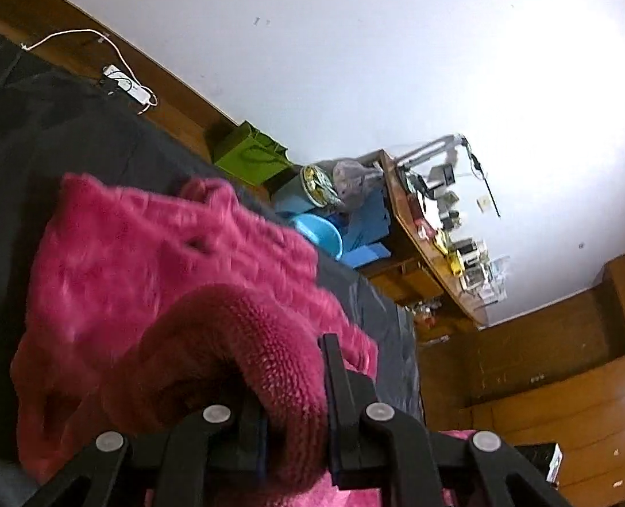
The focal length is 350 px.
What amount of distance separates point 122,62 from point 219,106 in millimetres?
515

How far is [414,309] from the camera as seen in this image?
2365mm

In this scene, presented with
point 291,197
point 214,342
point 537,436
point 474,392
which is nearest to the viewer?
point 214,342

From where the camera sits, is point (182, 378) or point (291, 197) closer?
point (182, 378)

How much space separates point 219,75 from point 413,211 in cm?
115.3

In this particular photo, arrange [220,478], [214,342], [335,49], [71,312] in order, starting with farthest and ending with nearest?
[335,49], [71,312], [214,342], [220,478]

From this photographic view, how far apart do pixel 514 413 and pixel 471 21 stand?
12.249 feet

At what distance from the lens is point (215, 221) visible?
382 mm

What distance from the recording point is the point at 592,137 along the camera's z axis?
1.64 metres

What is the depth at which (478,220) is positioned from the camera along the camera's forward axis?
7.644 ft

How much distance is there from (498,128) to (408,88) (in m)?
0.60

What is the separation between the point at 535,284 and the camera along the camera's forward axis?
327.1 cm

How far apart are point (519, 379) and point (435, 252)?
280.7 cm

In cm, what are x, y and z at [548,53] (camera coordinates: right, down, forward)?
(116.9, -97.0, 123.8)

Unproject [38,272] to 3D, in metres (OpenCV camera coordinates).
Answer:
(-0.221, 0.016, 0.224)

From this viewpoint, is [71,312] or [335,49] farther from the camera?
[335,49]

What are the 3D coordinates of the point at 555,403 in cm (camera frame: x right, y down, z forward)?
(262.4, 160.8, 289.8)

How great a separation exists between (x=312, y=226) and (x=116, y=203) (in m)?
1.57

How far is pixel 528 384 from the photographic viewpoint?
341.7cm

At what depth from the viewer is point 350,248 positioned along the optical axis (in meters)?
1.85

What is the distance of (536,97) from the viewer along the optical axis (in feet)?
4.80

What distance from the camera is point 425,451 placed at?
0.06 m

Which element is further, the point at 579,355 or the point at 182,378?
the point at 579,355
